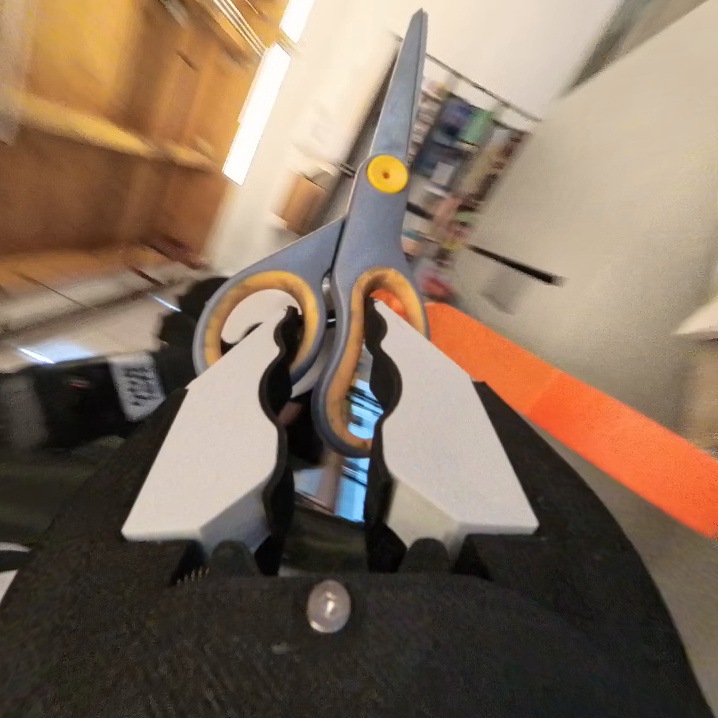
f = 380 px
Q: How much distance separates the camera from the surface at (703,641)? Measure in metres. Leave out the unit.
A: 0.262
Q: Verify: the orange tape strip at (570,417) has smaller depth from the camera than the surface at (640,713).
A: No.
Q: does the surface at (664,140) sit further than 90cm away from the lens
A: No.
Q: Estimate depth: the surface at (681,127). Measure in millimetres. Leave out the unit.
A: 626
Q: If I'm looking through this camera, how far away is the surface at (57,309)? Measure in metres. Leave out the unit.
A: 2.579
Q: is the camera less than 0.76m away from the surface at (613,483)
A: Yes.
